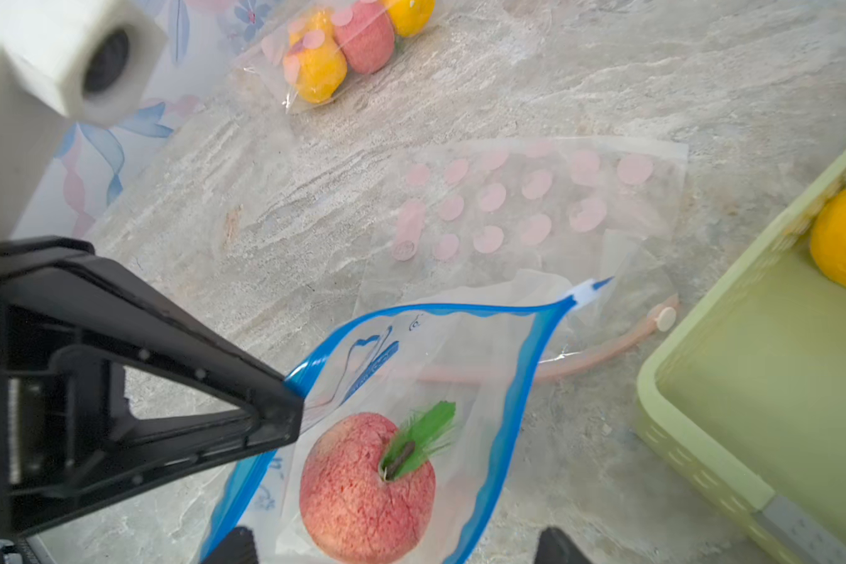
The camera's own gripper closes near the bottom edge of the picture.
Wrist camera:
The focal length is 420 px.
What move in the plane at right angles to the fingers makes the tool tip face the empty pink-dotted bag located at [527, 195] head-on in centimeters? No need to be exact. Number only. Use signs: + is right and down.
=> 11, -1
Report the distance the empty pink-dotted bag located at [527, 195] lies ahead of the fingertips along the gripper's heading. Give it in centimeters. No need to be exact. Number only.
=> 30
